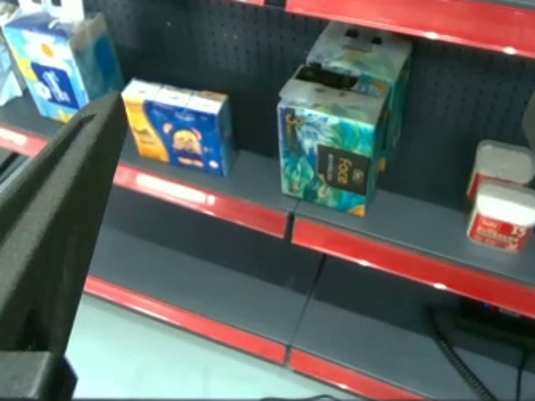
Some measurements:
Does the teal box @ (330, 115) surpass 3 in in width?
yes
